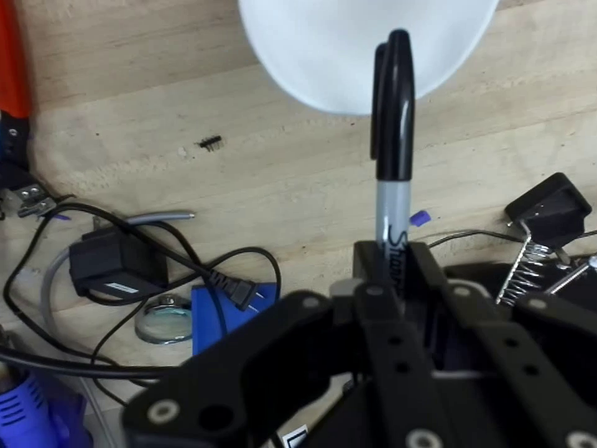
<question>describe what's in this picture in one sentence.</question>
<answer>a black robot gripper holds a sharpie marker with a black cap over a cluttered wooden workbench, with a round white dish, tangled black cables, a power adapter and some tools around it.</answer>
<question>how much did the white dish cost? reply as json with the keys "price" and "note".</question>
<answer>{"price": null, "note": "can't tell what the dish cost from a photo"}</answer>
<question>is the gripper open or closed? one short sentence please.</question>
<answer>it's closed around a marker.</answer>
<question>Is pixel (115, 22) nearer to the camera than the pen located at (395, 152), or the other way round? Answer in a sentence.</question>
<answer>Of the pen located at (395, 152) and pixel (115, 22), the camera is closer to the pen located at (395, 152).</answer>
